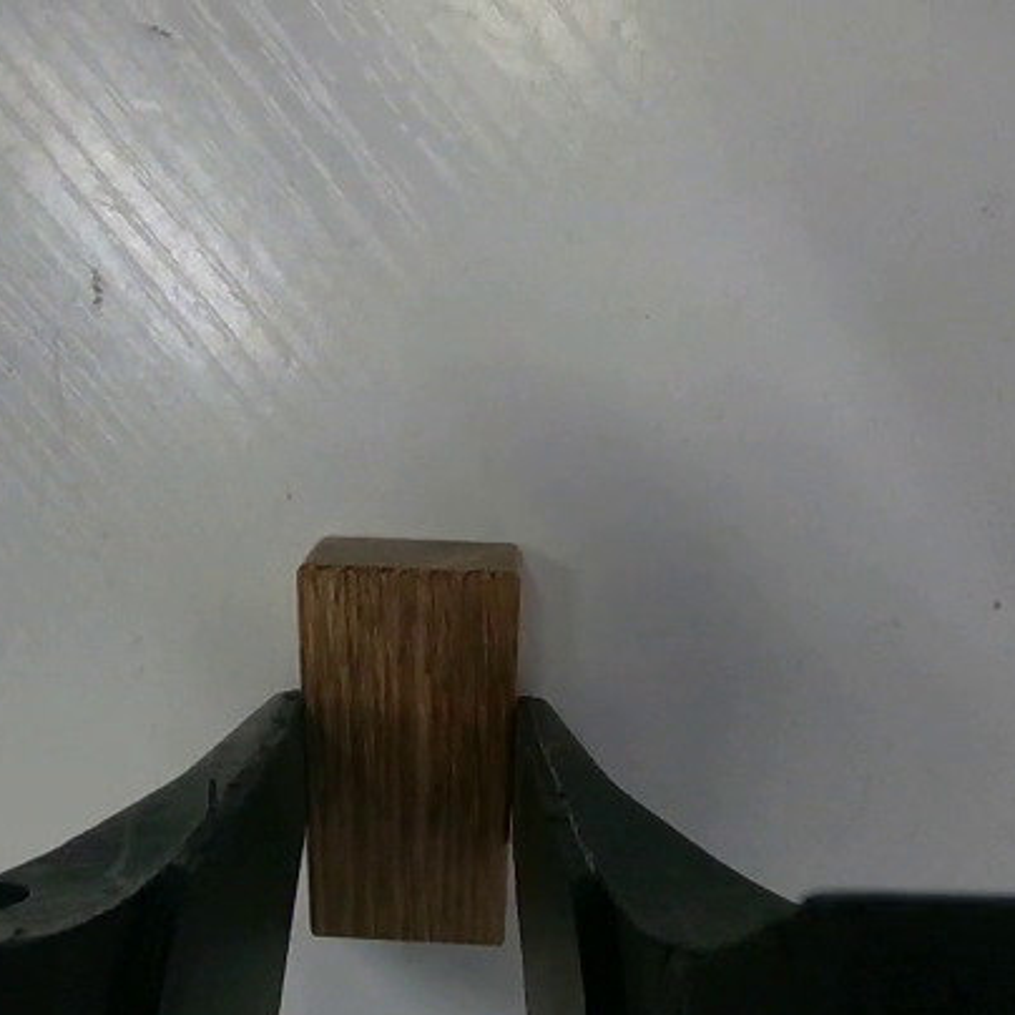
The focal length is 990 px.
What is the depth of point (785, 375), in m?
0.13
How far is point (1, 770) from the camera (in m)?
0.16
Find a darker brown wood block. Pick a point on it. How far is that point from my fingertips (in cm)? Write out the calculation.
Where the fingertips would meet: pixel (409, 720), depth ≈ 14.9 cm
Darker brown wood block: pixel (408, 629), depth ≈ 13.0 cm
Forward = object depth - fingertip depth = 13.0 - 14.9 = -1.9 cm
Right of the fingertips ≈ 0.0 cm
Down from the fingertips ≈ -1.4 cm
Total distance = sqrt(forward^2 + right^2 + down^2) = sqrt((-1.9)^2 + 0.0^2 + (-1.4)^2) = 2.4 cm
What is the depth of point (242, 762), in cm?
11.4
